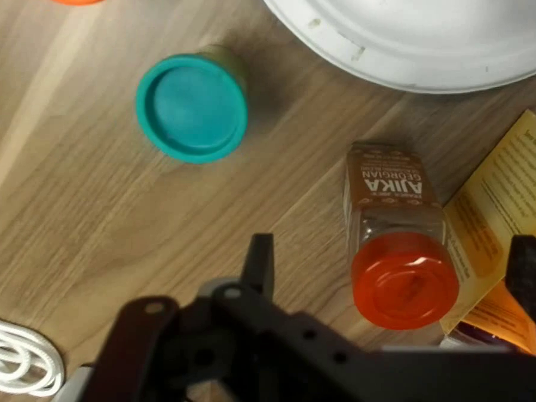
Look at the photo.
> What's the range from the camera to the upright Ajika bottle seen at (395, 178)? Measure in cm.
Looks like 22.0 centimeters.
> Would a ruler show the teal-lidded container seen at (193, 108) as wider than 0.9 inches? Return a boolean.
True
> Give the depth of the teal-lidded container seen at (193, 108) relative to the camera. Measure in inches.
About 8.0 inches.
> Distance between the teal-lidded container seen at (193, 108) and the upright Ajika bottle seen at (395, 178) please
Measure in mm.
roughly 103 millimeters
